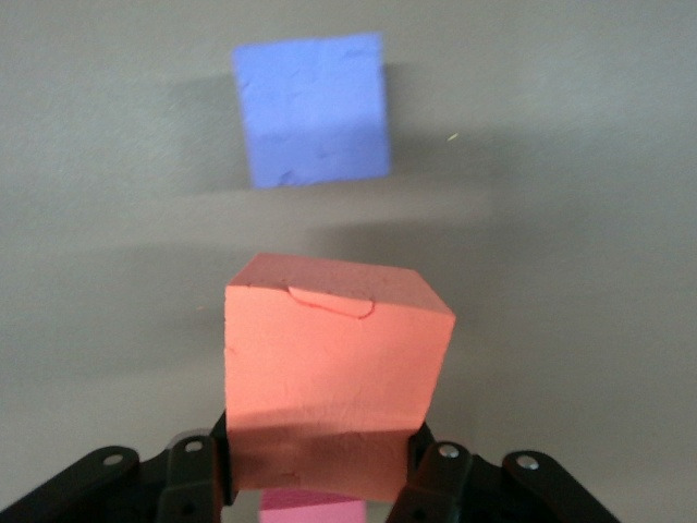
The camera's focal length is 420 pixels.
Input: distance from camera to the purple block located at (310,93) in centimeters? Tell me briefly.
Output: I'd say 17.9 centimeters.
Input: Please check if the purple block located at (310,93)'s width goes beyond 3 centimeters. Reply YES or NO.
Output: YES
Input: For this image, determine the depth of the orange block located at (338,343). (Unit: centimeters) Tell me briefly.
Output: That's 11.6 centimeters.
